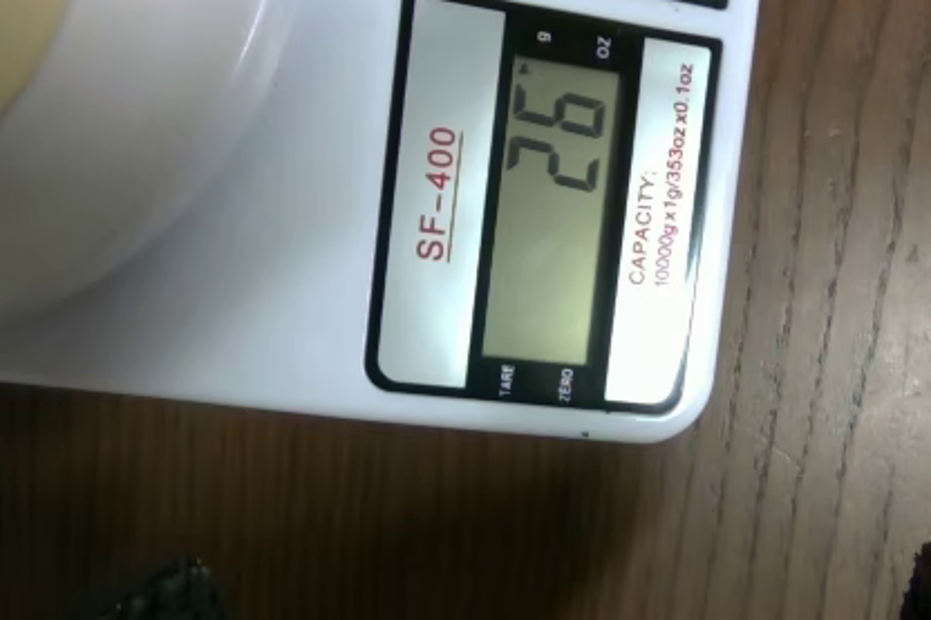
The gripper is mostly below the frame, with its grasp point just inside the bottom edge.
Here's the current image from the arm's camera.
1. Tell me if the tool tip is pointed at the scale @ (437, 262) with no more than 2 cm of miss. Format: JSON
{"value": false}
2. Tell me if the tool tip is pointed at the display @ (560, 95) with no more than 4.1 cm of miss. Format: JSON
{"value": false}
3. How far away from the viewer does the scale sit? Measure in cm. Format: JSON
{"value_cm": 12.5}
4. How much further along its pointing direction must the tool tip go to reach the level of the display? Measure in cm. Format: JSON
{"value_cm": 6.2}
